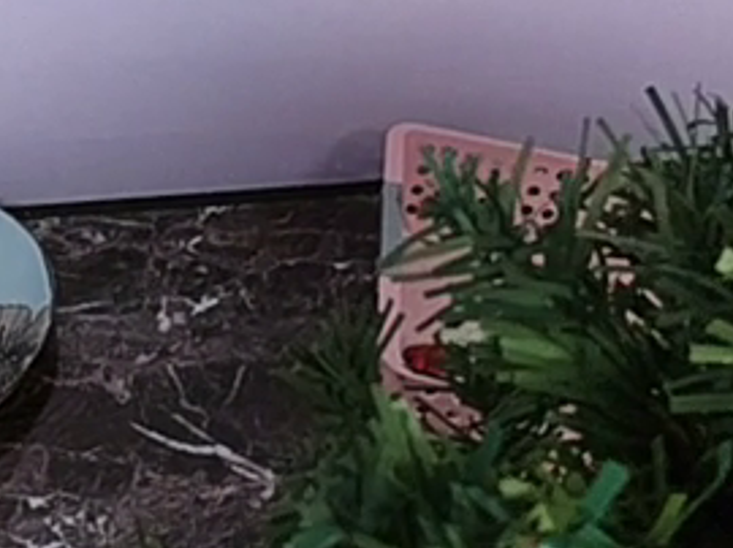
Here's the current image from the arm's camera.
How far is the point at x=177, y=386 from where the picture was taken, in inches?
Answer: 19.5
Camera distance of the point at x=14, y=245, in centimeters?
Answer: 51.5
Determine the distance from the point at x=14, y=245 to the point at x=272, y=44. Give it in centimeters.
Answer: 20.7
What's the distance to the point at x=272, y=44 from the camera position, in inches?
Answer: 23.0
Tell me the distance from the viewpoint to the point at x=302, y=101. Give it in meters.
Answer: 0.624
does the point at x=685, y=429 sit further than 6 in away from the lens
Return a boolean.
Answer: false
